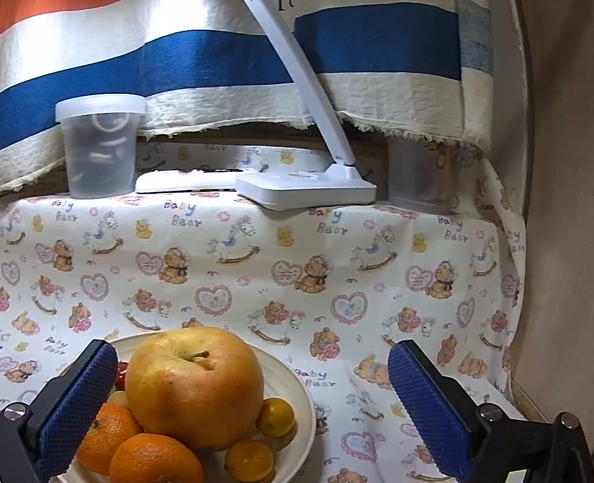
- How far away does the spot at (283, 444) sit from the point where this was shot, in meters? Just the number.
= 0.187
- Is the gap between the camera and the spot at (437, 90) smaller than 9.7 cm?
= no
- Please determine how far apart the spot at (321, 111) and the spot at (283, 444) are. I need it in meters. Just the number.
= 0.287
